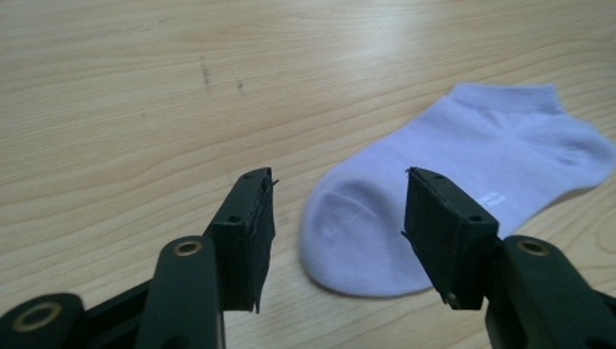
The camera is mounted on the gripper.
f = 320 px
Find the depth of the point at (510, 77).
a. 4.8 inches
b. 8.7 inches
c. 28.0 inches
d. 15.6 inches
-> b
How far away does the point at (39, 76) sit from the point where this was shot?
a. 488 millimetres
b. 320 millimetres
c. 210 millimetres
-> c
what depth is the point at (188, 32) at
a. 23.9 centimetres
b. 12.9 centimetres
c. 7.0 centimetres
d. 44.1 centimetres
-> a
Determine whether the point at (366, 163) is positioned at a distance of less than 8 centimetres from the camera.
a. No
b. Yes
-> a
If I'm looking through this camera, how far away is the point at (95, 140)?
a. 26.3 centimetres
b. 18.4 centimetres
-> b
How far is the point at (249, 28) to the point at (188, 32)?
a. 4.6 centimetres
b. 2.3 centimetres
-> a
